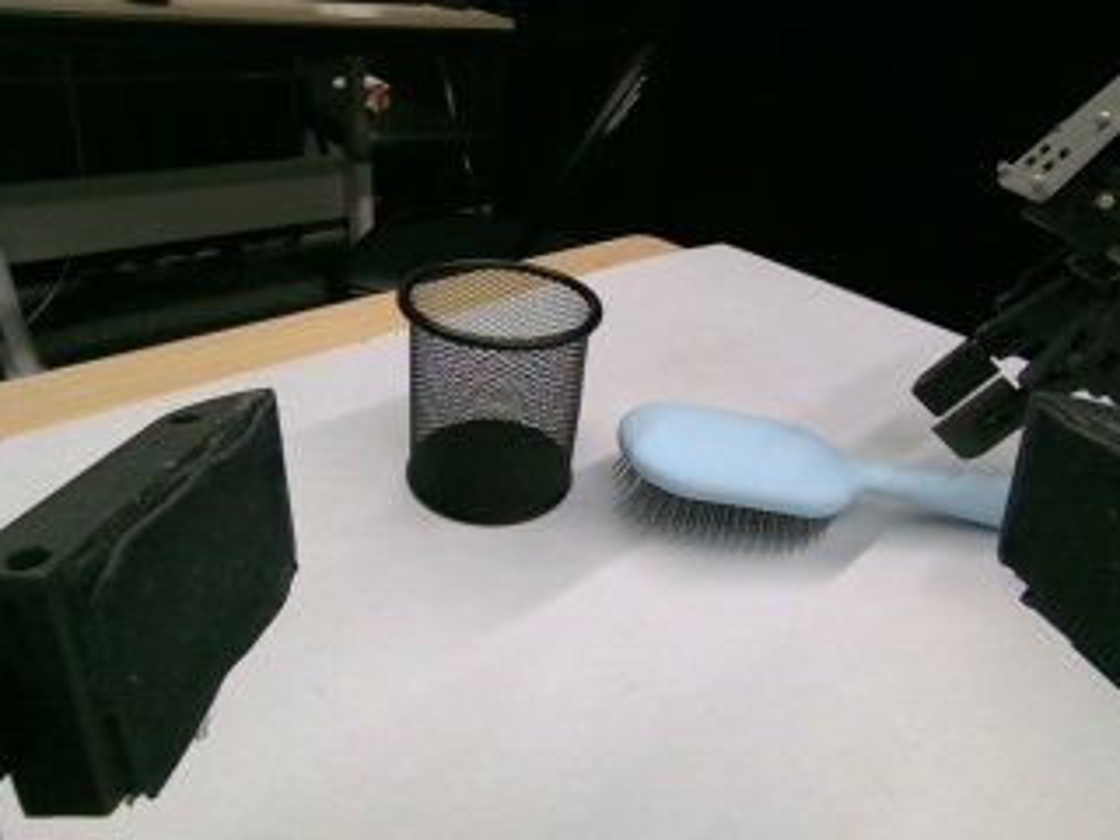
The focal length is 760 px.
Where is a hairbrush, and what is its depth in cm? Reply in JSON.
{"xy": [768, 470], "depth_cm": 35.7}
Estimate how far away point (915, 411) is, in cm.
50.0
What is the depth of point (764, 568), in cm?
35.2
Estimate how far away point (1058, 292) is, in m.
0.368
